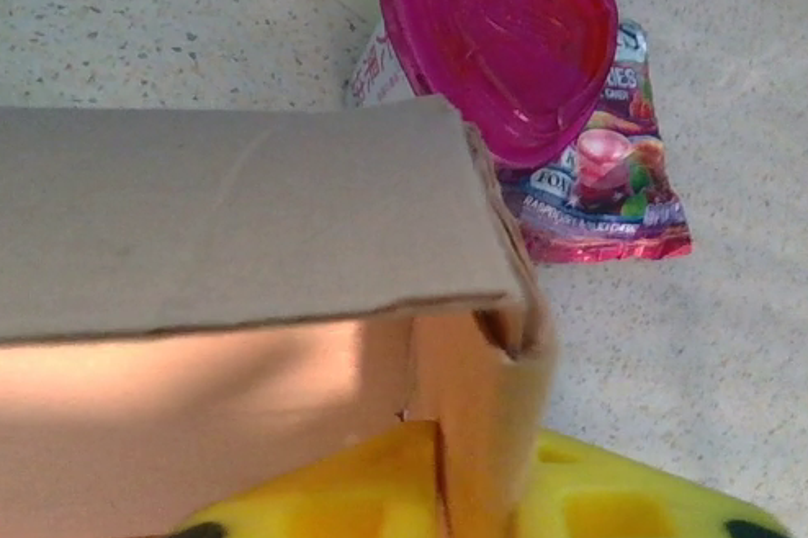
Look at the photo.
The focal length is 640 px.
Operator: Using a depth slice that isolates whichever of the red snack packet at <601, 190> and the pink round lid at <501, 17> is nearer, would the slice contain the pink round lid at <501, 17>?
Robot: yes
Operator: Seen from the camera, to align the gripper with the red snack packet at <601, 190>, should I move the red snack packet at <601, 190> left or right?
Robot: left
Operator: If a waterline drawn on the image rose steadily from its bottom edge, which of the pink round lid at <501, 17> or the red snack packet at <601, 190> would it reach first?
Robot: the red snack packet
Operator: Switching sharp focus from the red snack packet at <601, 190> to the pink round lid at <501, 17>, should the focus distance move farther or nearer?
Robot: nearer
